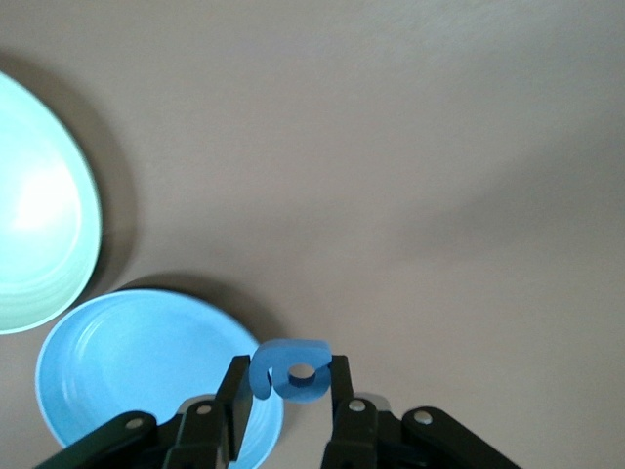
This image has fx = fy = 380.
Say whether point (128, 129) is located less than 10 cm from the camera that shot this. Return a boolean.

False

Is the gap between the camera and point (373, 447) smaller than 6 cm? Return a boolean.

False

Let me know whether point (55, 355) is farther from the camera than 40 cm. Return a boolean.

False

Tell me if point (448, 362) is nearer to the camera than 20 cm. Return a boolean.

False

